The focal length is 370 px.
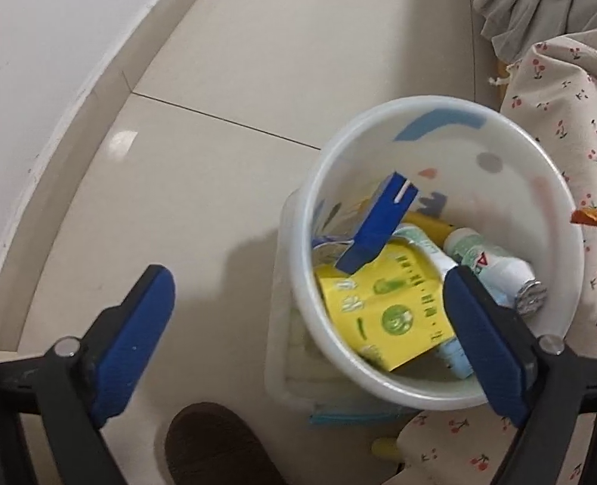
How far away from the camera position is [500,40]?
1.412 ft

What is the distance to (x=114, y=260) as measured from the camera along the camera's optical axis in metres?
0.455

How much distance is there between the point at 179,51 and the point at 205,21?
3.38 inches

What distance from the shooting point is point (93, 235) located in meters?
0.459

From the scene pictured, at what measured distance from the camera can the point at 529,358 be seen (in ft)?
0.220

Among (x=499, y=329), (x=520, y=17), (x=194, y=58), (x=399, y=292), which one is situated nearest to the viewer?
(x=499, y=329)

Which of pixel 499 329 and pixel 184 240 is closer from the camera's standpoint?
pixel 499 329

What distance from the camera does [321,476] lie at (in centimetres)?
41.7

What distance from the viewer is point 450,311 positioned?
104 millimetres

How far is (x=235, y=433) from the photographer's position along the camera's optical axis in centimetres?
37.4

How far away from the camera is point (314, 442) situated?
42.9cm

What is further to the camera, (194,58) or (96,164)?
(194,58)

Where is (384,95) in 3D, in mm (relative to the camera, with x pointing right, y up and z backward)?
(146, 243, -567)

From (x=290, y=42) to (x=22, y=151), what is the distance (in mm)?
472

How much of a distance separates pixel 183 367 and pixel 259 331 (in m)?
0.109

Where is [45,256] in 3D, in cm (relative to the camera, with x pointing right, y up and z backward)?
(-35.8, -3.7, -43.3)

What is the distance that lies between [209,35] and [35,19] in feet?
1.148
